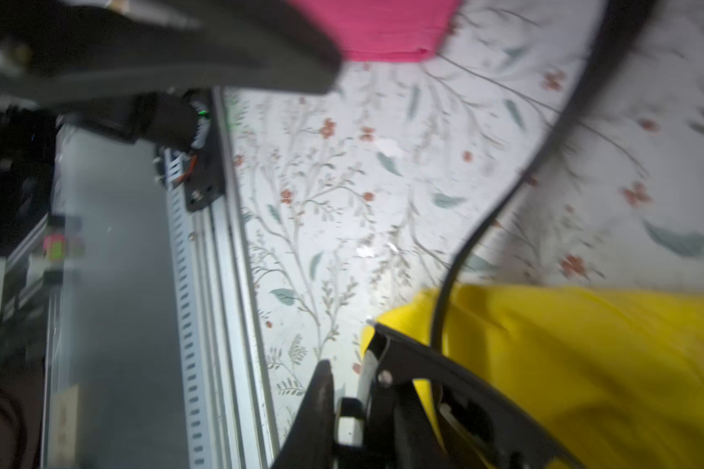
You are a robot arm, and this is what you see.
Move the jaws to point at the pink garment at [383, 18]: how far each way? (Unit: inches) Just the number. Count left and down as positive. Answer: -1, -5
